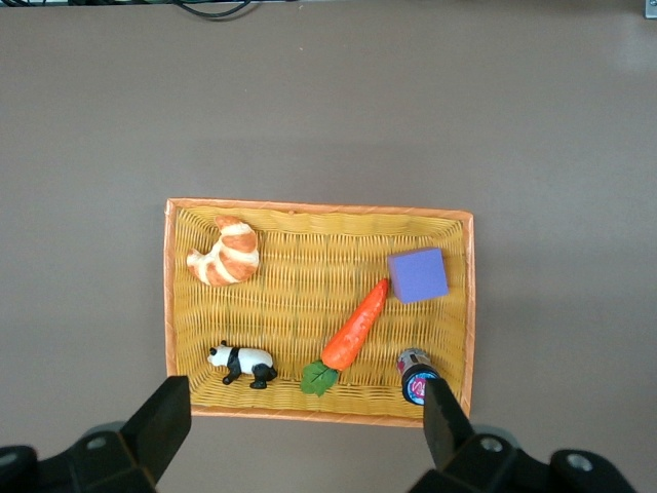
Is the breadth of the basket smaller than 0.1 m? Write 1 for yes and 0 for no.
0
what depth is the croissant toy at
0.521 m
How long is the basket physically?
0.395 m
